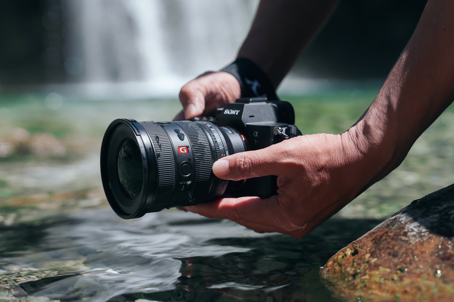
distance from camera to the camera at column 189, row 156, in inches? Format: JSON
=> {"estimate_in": 23.8}
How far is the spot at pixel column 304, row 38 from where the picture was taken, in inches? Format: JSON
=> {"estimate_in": 33.0}
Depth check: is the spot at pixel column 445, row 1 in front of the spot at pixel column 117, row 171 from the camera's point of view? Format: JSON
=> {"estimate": true}
